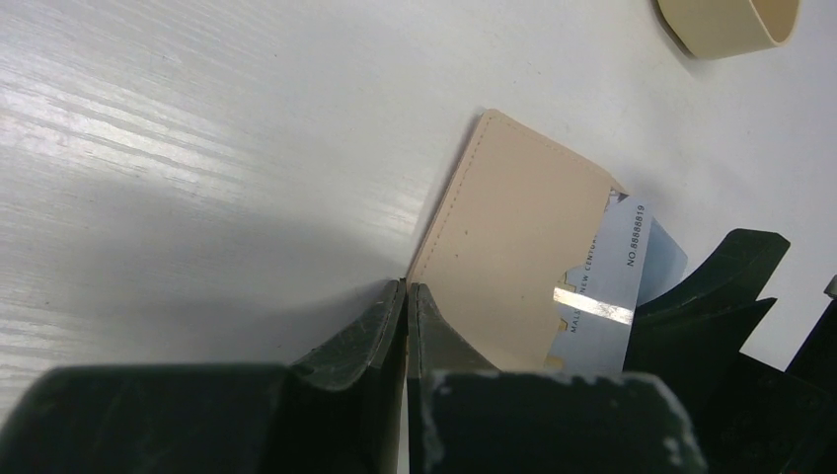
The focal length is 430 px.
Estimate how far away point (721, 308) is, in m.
0.17
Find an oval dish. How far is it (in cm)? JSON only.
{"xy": [725, 35], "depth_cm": 23.7}
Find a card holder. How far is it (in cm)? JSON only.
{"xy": [513, 247], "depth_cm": 17.3}
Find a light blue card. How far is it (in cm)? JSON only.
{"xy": [617, 267], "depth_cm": 18.2}
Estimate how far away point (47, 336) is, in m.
0.10
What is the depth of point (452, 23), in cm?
16.0
